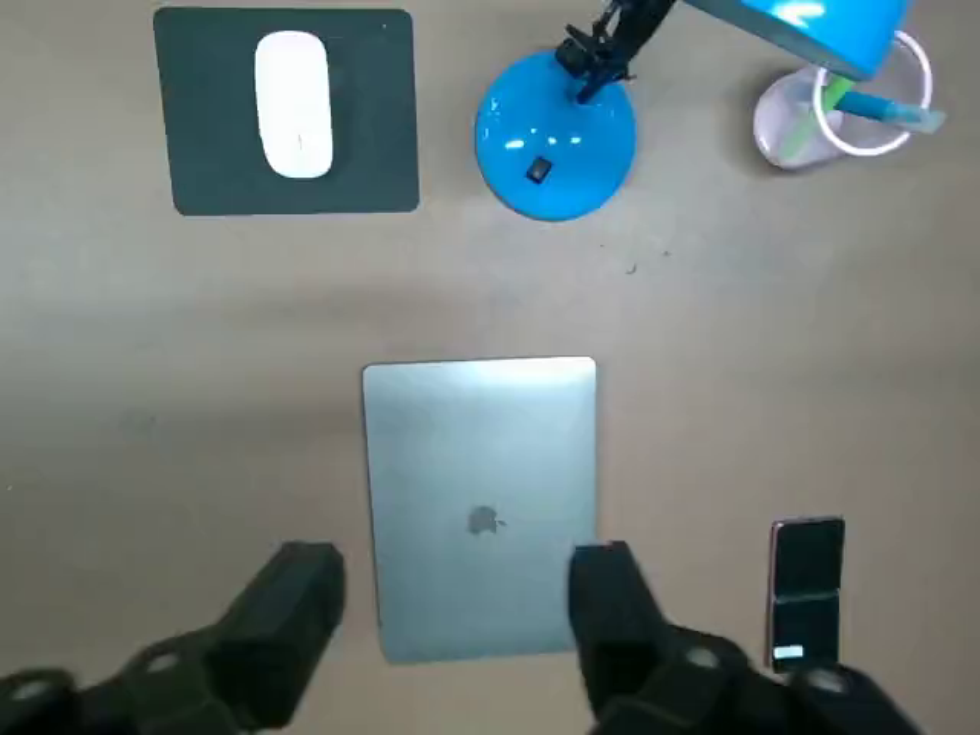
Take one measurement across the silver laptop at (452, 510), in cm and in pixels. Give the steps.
Real span ≈ 21.3 cm
Endpoints: (373, 514), (595, 505)
Span in pixels = sqrt((595 - 373)^2 + (514 - 505)^2) = 222 px
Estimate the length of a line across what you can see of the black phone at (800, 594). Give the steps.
Real span ≈ 7.5 cm
Endpoints: (769, 593), (838, 596)
Span in pixels = sqrt((838 - 769)^2 + (596 - 593)^2) = 69 px
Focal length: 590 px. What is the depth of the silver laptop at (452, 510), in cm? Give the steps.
Depth = focal length * real span / span in pixels = 590 * 21.3 / 222 = 56.6 cm
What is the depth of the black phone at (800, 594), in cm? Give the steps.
Depth = focal length * real span / span in pixels = 590 * 7.5 / 69 = 64.1 cm
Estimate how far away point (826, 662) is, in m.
0.622
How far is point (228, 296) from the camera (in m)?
0.518
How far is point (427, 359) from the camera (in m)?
0.541
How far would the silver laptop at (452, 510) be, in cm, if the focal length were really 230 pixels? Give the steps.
Depth = focal length * real span / span in pixels = 230 * 21.3 / 222 = 22.1 cm
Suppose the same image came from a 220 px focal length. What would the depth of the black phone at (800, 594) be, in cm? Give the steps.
Depth = focal length * real span / span in pixels = 220 * 7.5 / 69 = 23.9 cm
